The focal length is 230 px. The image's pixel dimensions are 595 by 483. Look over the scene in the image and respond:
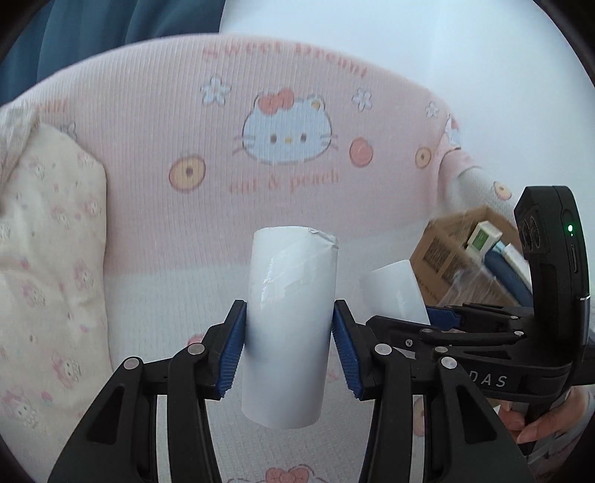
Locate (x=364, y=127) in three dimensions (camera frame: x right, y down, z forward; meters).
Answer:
(0.147, -0.251, 0.413)

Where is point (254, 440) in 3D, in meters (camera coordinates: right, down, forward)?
(-0.044, 0.215, 0.184)

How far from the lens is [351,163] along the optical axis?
42.9cm

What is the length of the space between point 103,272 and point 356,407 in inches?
17.98

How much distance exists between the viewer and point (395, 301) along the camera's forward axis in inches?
5.09

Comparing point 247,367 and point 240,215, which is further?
point 240,215

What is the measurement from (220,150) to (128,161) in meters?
0.17

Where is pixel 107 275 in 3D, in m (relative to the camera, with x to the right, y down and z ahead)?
(-0.333, 0.049, 0.305)

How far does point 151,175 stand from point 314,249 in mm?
365

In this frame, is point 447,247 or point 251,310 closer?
point 251,310

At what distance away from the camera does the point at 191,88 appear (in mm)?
292

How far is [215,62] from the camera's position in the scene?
28.0cm

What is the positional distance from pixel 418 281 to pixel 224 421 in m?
0.28

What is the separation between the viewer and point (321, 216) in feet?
1.41

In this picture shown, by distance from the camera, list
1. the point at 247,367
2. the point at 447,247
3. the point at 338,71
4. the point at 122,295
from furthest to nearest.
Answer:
the point at 338,71 → the point at 122,295 → the point at 447,247 → the point at 247,367

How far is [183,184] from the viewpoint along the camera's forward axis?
349 mm

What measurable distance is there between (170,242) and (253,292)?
1.069ft

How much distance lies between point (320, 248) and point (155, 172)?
36.3cm

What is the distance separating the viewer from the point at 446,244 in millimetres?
197

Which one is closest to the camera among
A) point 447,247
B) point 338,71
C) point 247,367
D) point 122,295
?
point 247,367

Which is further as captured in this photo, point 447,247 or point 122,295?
point 122,295

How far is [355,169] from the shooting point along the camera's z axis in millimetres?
436

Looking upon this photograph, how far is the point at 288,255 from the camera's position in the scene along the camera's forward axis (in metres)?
0.10
